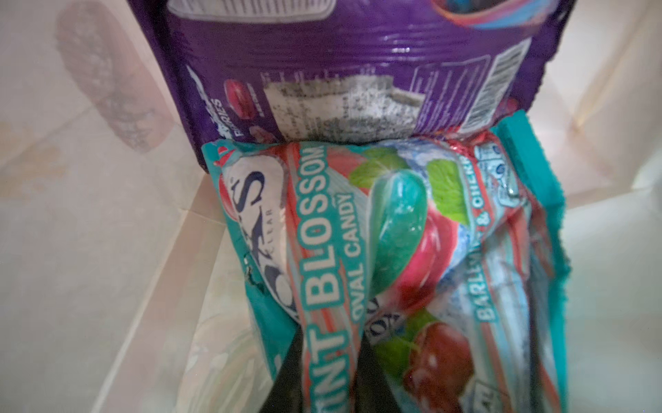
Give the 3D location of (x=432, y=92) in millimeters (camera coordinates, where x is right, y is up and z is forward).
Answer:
(37, 37, 83)

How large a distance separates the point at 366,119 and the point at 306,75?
0.027m

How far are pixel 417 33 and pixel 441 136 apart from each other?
0.133ft

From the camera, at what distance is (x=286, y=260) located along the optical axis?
7.8 cm

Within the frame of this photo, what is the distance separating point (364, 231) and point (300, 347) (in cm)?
4.1

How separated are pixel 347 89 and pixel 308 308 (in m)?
0.070

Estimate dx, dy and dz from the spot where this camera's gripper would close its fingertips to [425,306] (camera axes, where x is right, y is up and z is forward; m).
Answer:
(0.039, 0.011, -0.001)

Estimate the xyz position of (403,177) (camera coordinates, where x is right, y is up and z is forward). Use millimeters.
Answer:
(27, 9, 84)

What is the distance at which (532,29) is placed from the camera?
0.069 metres

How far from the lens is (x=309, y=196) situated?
8.2 centimetres

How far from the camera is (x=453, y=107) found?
88 millimetres

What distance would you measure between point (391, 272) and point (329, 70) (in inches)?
2.75

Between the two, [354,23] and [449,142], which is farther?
[449,142]

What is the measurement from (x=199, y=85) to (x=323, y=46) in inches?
2.01

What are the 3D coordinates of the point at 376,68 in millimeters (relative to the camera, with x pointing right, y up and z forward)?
(15, 41, 76)

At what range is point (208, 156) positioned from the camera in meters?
0.102

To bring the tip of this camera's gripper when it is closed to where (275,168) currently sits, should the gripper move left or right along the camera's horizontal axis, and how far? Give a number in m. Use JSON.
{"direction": "left", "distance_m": 0.020}

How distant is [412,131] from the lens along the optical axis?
0.312ft

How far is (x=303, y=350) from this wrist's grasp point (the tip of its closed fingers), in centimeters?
3.0

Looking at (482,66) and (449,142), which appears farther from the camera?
(449,142)

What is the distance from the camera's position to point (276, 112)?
92 millimetres

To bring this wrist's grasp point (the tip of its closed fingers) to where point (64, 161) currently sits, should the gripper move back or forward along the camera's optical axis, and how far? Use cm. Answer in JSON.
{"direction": "forward", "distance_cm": 6.3}

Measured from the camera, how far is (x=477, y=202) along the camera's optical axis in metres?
0.090

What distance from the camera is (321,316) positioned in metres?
0.071
